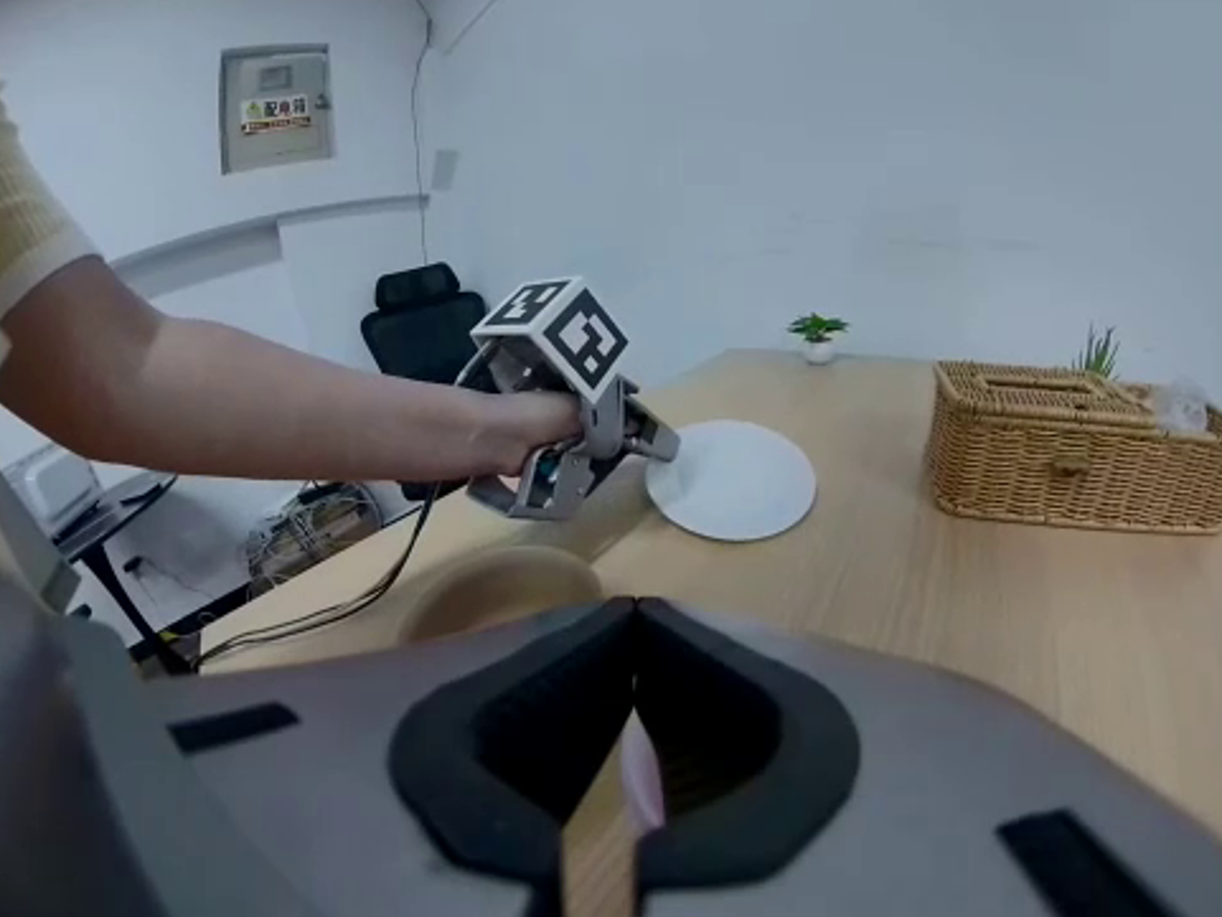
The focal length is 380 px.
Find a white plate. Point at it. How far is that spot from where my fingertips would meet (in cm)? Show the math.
Where the fingertips would meet: pixel (616, 594), depth ≈ 10.7 cm
White plate: pixel (735, 481), depth ≈ 34.0 cm
Ahead = object depth − fingertip depth = 34.0 − 10.7 = 23.3 cm
Right of the fingertips ≈ 9.4 cm
Down from the fingertips ≈ 0.8 cm
Straight-line distance = √(ahead² + right² + down²) = √(23.3² + 9.4² + 0.8²) = 25.1 cm
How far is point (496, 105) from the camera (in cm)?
114.0
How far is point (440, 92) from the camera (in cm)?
131.1
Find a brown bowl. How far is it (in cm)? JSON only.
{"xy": [486, 590], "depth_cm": 22.7}
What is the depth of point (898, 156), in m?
0.56
